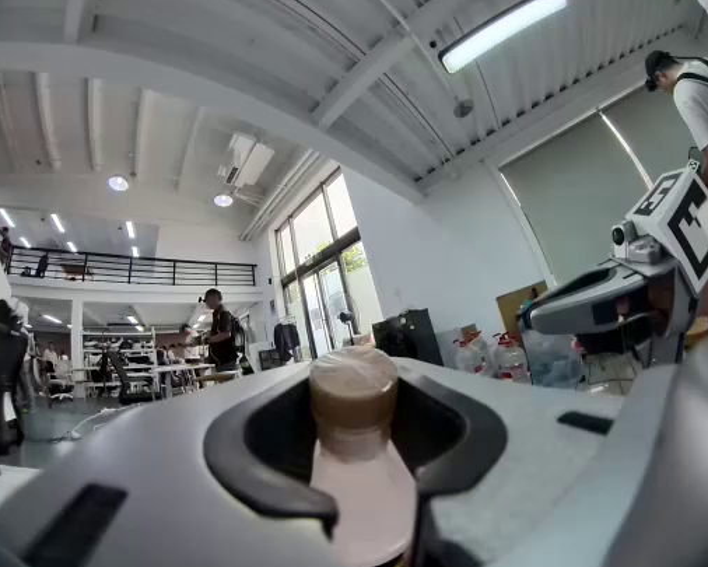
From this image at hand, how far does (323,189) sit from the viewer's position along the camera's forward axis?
5.05 m

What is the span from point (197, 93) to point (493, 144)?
3.23m

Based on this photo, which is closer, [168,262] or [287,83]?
[287,83]

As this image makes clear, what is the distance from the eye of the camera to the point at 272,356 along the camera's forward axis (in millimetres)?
5954

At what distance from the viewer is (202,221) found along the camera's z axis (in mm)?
5864

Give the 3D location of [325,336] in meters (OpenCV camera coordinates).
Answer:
(-0.681, 1.280, 4.989)

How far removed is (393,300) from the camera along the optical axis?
11.005 feet

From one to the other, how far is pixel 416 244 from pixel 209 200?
271.92 inches

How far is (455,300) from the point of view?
106.78 inches

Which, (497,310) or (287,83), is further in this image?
(497,310)

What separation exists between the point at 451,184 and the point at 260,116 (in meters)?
2.57

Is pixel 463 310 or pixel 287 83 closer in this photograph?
pixel 287 83

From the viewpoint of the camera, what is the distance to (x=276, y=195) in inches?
213.79

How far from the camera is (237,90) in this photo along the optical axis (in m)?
0.93

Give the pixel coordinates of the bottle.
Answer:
(356, 466)

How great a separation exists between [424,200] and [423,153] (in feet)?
2.54

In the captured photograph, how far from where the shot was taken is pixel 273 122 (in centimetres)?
125.4

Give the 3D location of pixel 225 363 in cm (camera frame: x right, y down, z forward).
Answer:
(-146.7, 95.3, 217.9)
